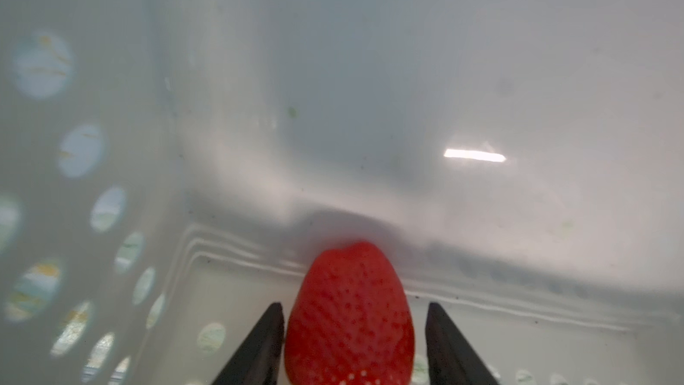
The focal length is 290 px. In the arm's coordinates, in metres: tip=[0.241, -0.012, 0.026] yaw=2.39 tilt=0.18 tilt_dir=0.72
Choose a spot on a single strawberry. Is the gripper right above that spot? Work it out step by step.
Single strawberry: at (351, 327)
Going straight down, the gripper lands at: (348, 319)
Offset right in the image ≈ 0.000 m
Offset up in the image ≈ 0.013 m, after correcting for the viewing angle (in raw pixels, the point is below the landing spot)
Image right, in the arm's axes = (cos(yaw), sin(yaw)) = (cos(2.39), sin(2.39)) = (-0.731, 0.683)
Image up, in the arm's axes = (-sin(yaw), cos(yaw)) = (-0.683, -0.731)
Move = offset right × image right + offset up × image up = 0.000 × (-0.731, 0.683) + 0.013 × (-0.683, -0.731) = (-0.009, -0.010) m
Goal = tip + move = (0.241, -0.012) + (-0.009, -0.010) = (0.232, -0.022) m
Length of the move = √((-0.009)² + (-0.010)²) = 0.013 m
Lined up (within 0.02 m)? 0.013 < 0.02, so yes
